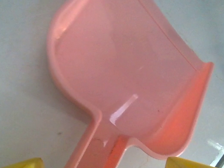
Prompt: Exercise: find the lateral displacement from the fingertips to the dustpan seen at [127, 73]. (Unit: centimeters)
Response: Right by 2.0 centimeters.

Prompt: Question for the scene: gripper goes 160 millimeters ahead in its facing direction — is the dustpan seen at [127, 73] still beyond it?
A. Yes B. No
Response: B.

